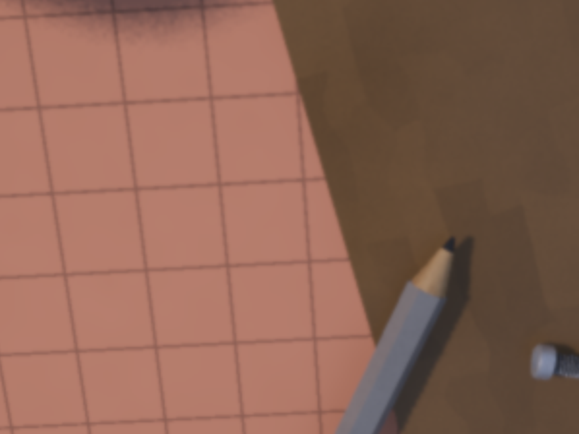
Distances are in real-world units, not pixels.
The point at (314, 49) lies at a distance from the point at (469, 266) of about 0.057 metres.
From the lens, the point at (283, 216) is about 0.192 metres away.
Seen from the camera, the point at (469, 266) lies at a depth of 0.190 metres.
